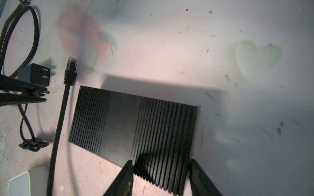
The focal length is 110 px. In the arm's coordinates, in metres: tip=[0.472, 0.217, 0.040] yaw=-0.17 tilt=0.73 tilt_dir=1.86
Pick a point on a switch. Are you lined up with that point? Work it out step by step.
Switch: at (135, 125)
Going straight down, the gripper lands at: (158, 165)
Gap right in the picture ≈ -0.020 m
Gap up in the picture ≈ 0.031 m
Picture right, in the arm's axes = (cos(yaw), sin(yaw)) = (cos(-0.17), sin(-0.17)) = (0.986, -0.169)
Picture up, in the arm's axes = (-sin(yaw), cos(yaw)) = (0.169, 0.986)
Move = gap right × picture right + gap up × picture up = -0.020 × (0.986, -0.169) + 0.031 × (0.169, 0.986) = (-0.014, 0.034) m
Target = tip + move = (0.472, 0.217) + (-0.014, 0.034) = (0.458, 0.251) m
Length of the move = √((-0.014)² + 0.034²) = 0.037 m
Lined up (within 0.02 m)? 0.037 ≥ 0.02, so no
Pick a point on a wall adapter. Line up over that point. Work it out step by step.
Wall adapter: at (36, 75)
Going straight down, the gripper lands at: (158, 165)
Gap right in the picture ≈ -0.237 m
Gap up in the picture ≈ 0.115 m
Picture right, in the arm's axes = (cos(yaw), sin(yaw)) = (cos(-0.17), sin(-0.17)) = (0.986, -0.169)
Picture up, in the arm's axes = (-sin(yaw), cos(yaw)) = (0.169, 0.986)
Move = gap right × picture right + gap up × picture up = -0.237 × (0.986, -0.169) + 0.115 × (0.169, 0.986) = (-0.214, 0.153) m
Target = tip + move = (0.472, 0.217) + (-0.214, 0.153) = (0.258, 0.370) m
Length of the move = √((-0.214)² + 0.153²) = 0.263 m
Lined up already (within 0.02 m)? 0.263 ≥ 0.02, so no
